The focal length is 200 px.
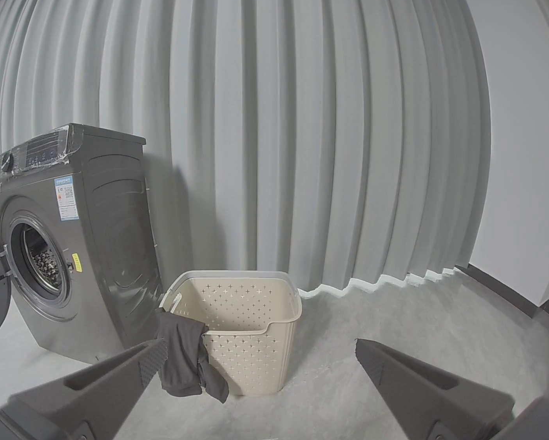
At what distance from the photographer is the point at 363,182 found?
1027 mm

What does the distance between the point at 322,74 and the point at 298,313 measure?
1.018 meters

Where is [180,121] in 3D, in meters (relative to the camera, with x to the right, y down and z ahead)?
(-0.428, -0.470, 0.843)

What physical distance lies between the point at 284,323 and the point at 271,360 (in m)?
0.154

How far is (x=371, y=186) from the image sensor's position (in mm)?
1060

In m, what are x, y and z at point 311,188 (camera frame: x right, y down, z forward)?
(0.186, -0.159, 1.012)

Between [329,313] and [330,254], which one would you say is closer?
[329,313]

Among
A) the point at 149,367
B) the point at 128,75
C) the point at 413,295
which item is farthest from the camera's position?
the point at 413,295

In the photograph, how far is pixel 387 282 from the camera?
1262 millimetres

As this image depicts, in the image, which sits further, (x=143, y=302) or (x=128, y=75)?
(x=128, y=75)

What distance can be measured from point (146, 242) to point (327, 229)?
2.917ft

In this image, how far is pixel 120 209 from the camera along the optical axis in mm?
555

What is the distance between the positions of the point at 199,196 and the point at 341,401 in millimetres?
1020

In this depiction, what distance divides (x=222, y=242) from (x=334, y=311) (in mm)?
699

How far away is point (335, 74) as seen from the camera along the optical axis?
90.4cm

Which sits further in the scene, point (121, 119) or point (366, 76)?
point (366, 76)

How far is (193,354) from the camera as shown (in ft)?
1.362

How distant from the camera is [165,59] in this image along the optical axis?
30.32 inches

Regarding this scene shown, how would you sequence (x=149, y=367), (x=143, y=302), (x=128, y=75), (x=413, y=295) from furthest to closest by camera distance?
(x=413, y=295) → (x=128, y=75) → (x=143, y=302) → (x=149, y=367)

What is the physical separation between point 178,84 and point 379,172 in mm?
1105

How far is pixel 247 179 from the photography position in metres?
0.951

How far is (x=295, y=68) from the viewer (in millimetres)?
876

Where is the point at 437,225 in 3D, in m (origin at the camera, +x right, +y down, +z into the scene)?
(1.058, 0.013, 1.131)
